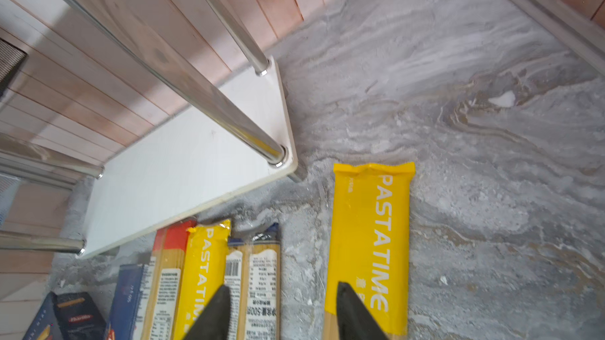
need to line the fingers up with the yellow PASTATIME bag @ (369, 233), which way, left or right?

It's right for the yellow PASTATIME bag @ (369, 233).

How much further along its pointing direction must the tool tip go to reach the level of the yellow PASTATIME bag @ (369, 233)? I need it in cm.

12.7 cm.

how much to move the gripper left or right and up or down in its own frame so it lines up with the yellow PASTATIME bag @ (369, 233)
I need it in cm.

It's 9.8 cm right and 8.2 cm down in the gripper's frame.

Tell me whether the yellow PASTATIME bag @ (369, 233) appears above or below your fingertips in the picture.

The yellow PASTATIME bag @ (369, 233) appears above the fingertips in the picture.

